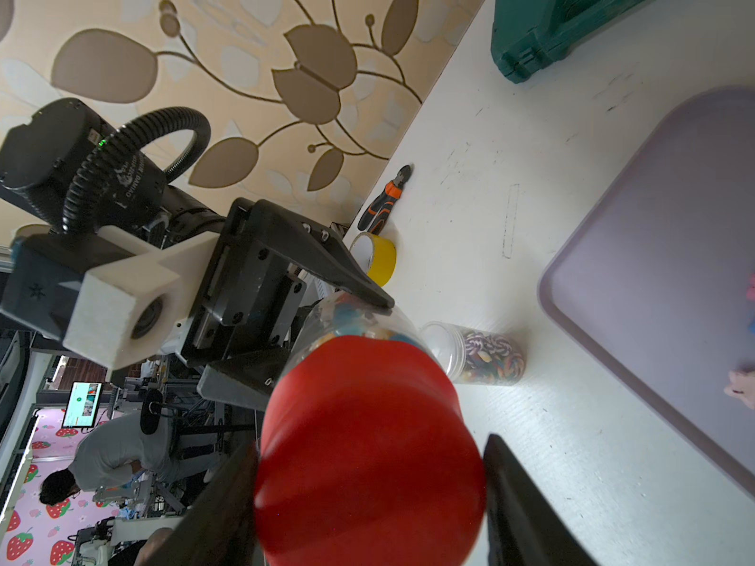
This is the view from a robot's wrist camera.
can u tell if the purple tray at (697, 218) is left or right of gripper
Right
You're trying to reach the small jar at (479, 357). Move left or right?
Right
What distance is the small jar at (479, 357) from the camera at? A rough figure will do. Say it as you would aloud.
Twelve inches
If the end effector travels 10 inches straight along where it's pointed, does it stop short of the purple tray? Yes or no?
No
